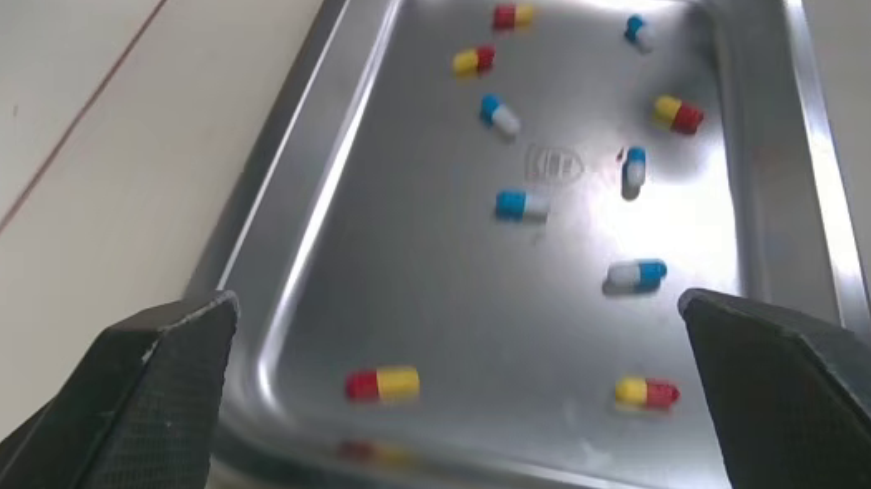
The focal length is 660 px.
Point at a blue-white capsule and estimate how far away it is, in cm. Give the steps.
Pixel: (632, 275)
Edges: (608, 275), (664, 275)
Size in the image = 664 - 608 = 56 px
True size ≈ 1.9 cm
Depth = focal length * true size / size in the image = 660 * 1.9 / 56 = 22.4 cm
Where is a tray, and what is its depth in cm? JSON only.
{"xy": [364, 247], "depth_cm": 24.1}
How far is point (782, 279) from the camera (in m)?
0.218
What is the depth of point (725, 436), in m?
0.087
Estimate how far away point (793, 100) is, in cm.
25.3
